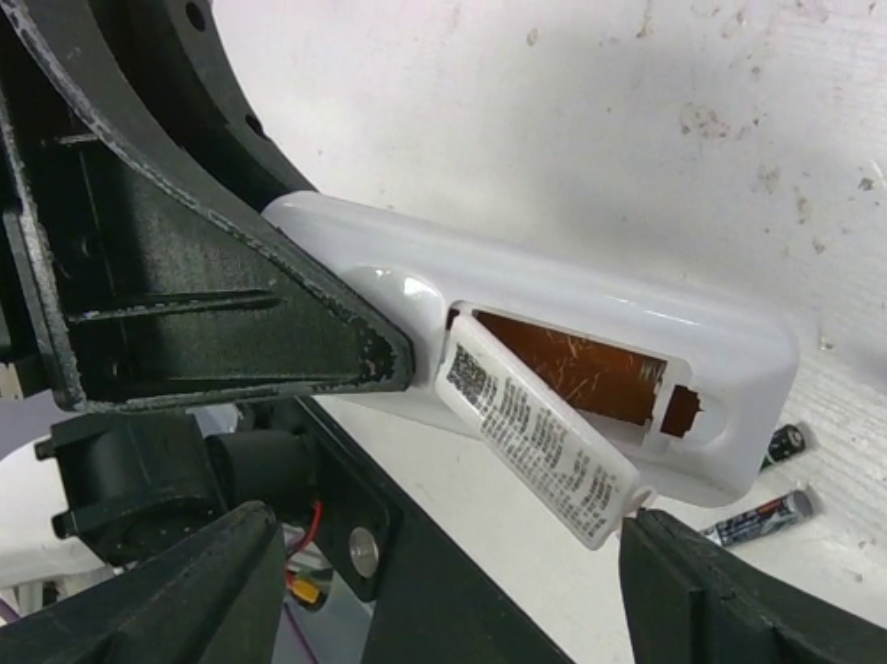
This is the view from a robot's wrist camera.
Q1. Which direction in the camera image, right or left, would you advise sending the gripper so it ends up farther from the dark battery seen at <781, 513>?
A1. Left

Q2. To reach the barcode label seen at <568, 463> starting at the dark battery seen at <781, 513>, which would be the wrong way to move in the image, left or right?
A2. Right

